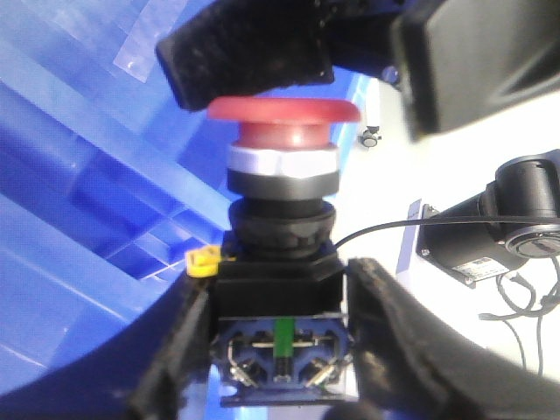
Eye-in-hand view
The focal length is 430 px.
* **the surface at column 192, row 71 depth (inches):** 5.3
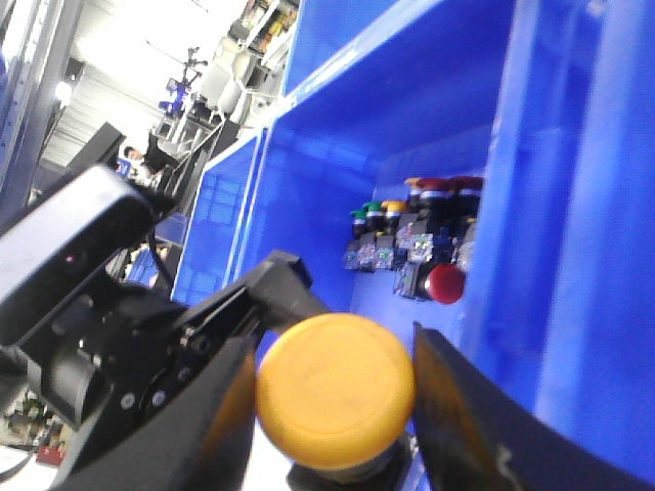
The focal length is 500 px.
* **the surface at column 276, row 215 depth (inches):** 24.4
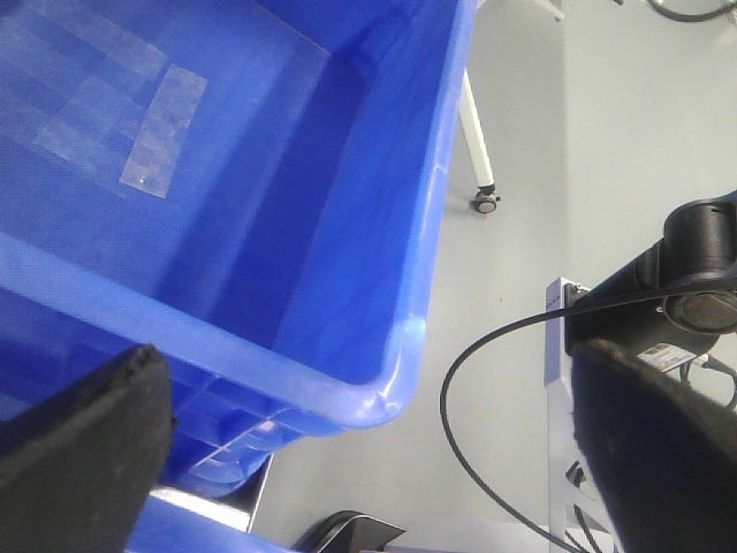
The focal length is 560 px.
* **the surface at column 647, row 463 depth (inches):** 3.1
